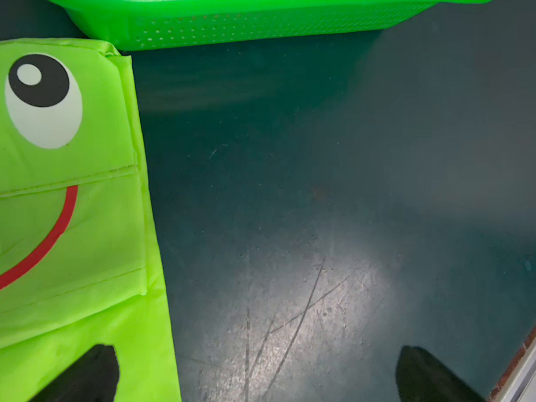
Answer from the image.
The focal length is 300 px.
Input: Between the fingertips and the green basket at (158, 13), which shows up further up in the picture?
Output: the green basket at (158, 13)
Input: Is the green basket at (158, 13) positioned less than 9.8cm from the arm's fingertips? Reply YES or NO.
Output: NO
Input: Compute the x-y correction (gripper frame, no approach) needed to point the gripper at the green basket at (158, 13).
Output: 4.4cm left / 9.8cm up
